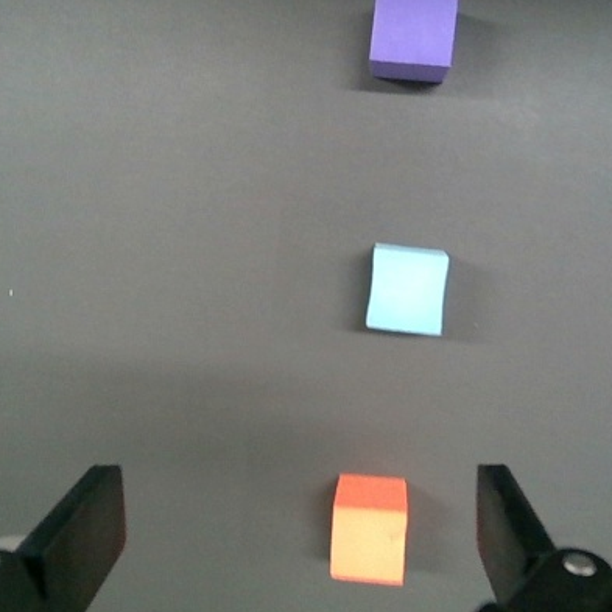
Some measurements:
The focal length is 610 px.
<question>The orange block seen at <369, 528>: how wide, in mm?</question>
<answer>about 64 mm</answer>
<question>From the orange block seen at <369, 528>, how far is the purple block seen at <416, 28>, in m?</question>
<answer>about 0.399 m</answer>
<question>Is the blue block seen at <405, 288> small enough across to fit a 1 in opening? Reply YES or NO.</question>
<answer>NO</answer>
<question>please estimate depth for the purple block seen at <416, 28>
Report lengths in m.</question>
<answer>about 0.452 m</answer>
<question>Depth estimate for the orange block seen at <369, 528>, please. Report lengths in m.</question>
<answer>about 0.496 m</answer>
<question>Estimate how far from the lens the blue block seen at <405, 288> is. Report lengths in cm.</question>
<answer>about 49.1 cm</answer>
